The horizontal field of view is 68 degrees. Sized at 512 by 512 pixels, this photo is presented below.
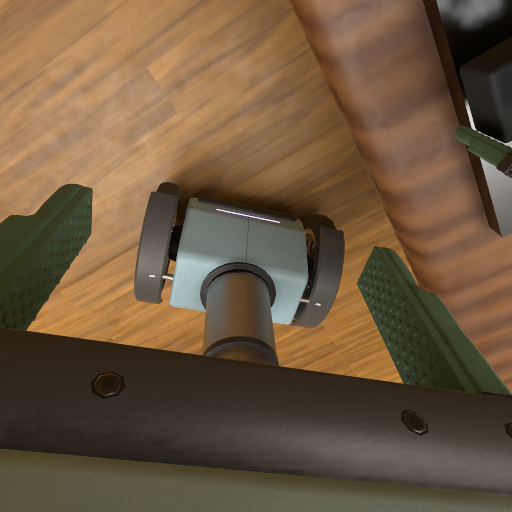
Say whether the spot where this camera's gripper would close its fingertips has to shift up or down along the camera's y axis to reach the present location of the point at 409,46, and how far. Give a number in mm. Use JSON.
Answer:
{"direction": "up", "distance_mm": 183}

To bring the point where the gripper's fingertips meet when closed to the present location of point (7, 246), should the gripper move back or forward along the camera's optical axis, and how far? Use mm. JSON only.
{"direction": "back", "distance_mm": 55}

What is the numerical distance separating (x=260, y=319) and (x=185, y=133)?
0.633 meters

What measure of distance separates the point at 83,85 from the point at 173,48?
27.2 centimetres

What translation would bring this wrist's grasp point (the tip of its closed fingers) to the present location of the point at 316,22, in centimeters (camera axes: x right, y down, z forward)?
(6.1, -20.0, 18.4)

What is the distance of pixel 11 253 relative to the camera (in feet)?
0.312

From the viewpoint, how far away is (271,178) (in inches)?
48.03

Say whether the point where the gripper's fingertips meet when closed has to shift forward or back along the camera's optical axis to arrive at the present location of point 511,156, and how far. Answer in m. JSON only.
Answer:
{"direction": "forward", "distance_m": 0.101}

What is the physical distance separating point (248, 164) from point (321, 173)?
236 millimetres

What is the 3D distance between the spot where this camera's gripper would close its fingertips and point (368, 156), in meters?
0.304

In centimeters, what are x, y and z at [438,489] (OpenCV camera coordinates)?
(2.7, 3.4, 5.5)

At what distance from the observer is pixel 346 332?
159.3 centimetres

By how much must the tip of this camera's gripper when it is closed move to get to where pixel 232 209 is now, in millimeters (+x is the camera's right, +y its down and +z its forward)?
(-60, -127, 938)

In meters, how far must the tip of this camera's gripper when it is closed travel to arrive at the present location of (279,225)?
0.933

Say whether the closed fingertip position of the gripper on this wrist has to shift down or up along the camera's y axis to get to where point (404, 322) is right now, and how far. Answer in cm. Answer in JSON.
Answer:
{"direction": "down", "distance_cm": 2.8}

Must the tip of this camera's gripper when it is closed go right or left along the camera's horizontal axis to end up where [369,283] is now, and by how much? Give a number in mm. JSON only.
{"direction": "right", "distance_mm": 54}

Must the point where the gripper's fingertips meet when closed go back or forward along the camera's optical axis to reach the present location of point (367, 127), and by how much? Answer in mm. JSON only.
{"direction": "forward", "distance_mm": 231}

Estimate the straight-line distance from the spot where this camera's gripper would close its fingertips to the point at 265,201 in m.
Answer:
1.123

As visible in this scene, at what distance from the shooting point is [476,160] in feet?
1.269

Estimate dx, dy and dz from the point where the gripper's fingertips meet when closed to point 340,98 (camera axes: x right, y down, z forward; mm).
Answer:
(92, -150, 225)
